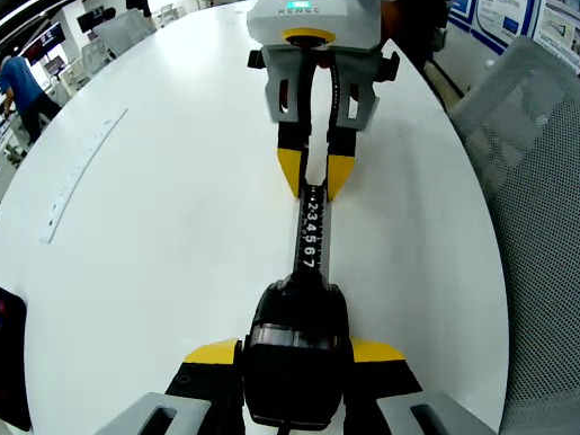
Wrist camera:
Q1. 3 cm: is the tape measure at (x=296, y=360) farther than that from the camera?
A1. yes

